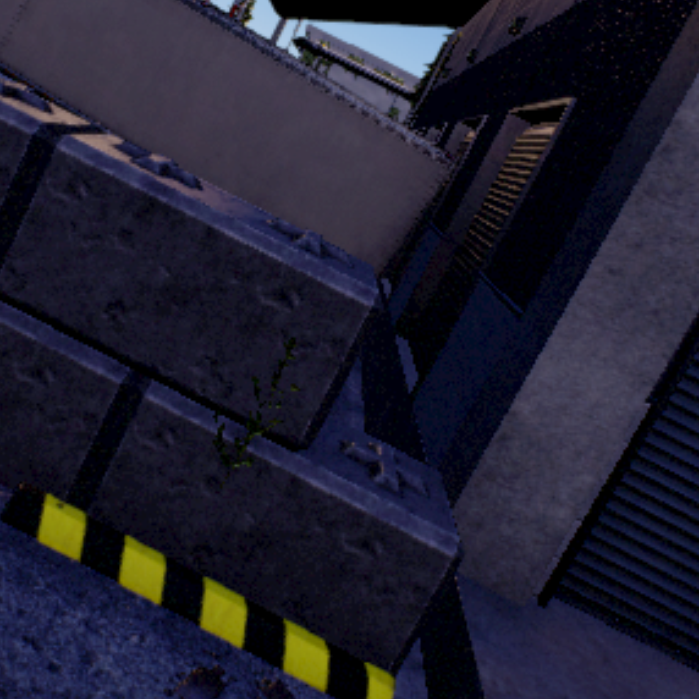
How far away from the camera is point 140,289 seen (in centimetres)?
408

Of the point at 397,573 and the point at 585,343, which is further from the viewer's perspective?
the point at 585,343

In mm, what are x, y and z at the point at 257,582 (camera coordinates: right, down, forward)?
(-528, 1235, 4516)

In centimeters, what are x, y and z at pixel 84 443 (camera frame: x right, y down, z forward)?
(-147, 50, 431)

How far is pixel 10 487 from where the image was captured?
4.37m

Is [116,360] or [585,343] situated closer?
[116,360]

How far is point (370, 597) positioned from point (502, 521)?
1175 mm

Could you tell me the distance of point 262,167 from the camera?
1282 cm

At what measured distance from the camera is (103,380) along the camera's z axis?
4.21 meters

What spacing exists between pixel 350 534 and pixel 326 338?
1076 mm

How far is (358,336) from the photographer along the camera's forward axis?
4162mm

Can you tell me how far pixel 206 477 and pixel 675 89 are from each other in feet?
11.9

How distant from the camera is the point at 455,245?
11.0 m

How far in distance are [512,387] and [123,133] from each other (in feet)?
31.8

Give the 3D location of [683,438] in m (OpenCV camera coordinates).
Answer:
(2.16, 0.53, 5.57)

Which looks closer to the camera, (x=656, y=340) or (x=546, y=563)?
(x=656, y=340)

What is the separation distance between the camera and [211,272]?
406cm

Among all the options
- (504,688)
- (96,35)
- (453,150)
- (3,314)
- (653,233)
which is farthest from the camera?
(453,150)

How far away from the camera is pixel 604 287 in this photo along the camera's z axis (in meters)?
4.91

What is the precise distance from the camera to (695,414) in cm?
552

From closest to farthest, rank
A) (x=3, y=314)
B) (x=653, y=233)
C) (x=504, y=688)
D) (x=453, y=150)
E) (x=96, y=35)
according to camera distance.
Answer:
(x=3, y=314) < (x=504, y=688) < (x=653, y=233) < (x=96, y=35) < (x=453, y=150)

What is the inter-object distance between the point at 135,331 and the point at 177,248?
0.51 m

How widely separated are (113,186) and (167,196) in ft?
0.95
